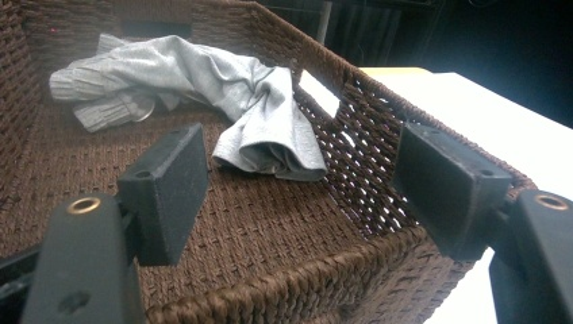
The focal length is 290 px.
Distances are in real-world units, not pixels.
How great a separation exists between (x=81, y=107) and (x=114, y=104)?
28mm

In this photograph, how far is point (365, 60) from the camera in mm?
1986

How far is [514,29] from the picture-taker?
102.4 centimetres

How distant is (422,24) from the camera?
55.31 inches

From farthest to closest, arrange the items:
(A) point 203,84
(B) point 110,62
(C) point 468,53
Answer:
(C) point 468,53 > (A) point 203,84 > (B) point 110,62

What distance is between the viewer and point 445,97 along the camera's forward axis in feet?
1.828

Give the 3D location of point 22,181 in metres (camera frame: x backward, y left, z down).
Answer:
(-0.236, 0.214, 0.016)

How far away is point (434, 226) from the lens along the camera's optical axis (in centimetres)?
8.8

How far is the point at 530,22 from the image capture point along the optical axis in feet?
3.175

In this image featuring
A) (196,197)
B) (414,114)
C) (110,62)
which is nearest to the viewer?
(196,197)

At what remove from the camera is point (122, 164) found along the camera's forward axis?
0.888ft

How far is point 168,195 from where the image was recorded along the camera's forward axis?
0.258 feet

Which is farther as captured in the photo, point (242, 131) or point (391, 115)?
point (242, 131)

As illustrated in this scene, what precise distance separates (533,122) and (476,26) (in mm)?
880

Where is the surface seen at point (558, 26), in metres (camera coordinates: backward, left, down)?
(-0.885, -0.830, -0.411)

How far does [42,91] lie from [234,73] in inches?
8.61

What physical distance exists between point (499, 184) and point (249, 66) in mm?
314

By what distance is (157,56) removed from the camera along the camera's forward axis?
295 mm

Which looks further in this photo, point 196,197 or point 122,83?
point 122,83

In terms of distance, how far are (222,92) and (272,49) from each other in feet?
0.274

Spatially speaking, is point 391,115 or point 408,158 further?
point 391,115

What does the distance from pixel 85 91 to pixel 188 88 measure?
98 millimetres

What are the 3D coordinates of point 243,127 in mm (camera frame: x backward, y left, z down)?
(-279, 39, -32)
